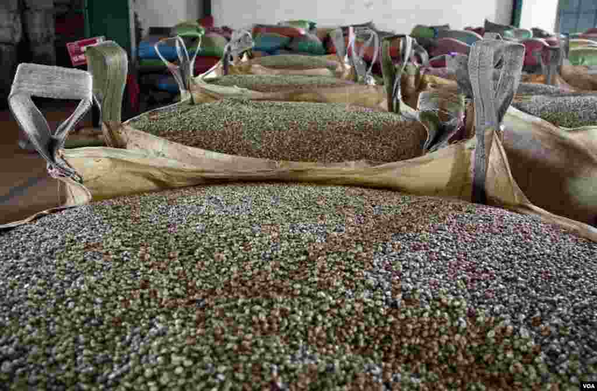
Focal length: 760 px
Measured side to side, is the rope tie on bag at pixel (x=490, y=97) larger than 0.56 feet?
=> No
